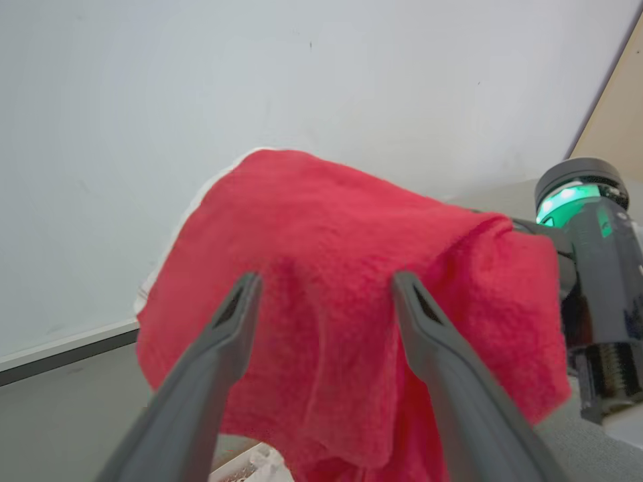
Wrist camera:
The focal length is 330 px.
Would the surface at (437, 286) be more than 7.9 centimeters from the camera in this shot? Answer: Yes.
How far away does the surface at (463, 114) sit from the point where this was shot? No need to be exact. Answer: 96 centimeters.
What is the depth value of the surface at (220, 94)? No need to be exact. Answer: 57 centimeters.
